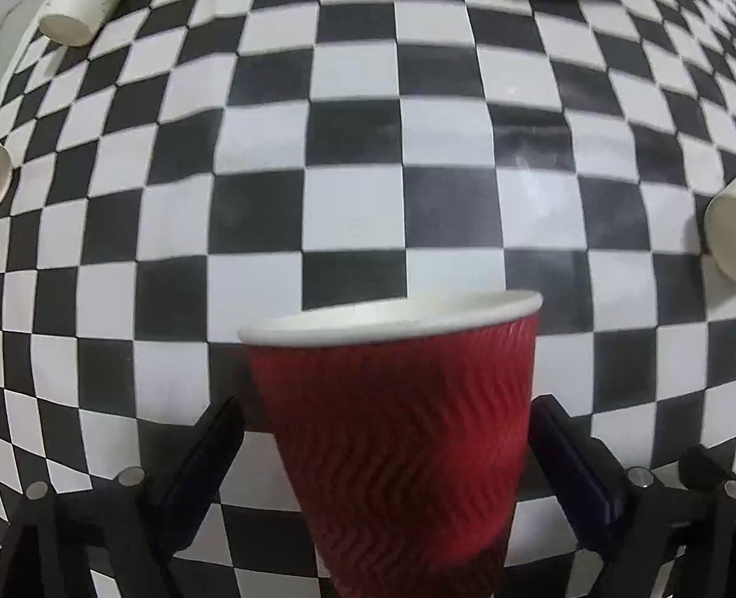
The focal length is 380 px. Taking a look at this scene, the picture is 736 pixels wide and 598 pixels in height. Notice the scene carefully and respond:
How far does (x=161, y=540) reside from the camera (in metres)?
0.057

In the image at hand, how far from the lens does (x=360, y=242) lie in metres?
0.164

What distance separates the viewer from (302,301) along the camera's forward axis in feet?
0.534

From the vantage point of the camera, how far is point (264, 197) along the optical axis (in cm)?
16.7

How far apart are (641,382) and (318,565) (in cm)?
18.7

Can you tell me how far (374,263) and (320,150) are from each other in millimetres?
60

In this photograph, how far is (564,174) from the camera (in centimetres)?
16.4

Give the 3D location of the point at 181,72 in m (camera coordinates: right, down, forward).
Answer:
(-0.112, -0.133, 0.176)

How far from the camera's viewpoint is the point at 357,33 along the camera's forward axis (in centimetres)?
17.4

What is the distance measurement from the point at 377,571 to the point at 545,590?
0.141 meters

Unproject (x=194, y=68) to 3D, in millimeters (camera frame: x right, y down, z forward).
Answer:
(-103, -134, 176)

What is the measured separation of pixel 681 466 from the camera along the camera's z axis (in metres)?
0.148

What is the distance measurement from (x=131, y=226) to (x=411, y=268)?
0.145 metres

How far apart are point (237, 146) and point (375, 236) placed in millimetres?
84

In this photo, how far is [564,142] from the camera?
0.166m

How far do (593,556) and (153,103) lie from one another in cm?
36.0

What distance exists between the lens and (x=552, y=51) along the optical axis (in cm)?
17.0

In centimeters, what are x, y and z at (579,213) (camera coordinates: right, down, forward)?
(10.3, -4.2, 16.2)
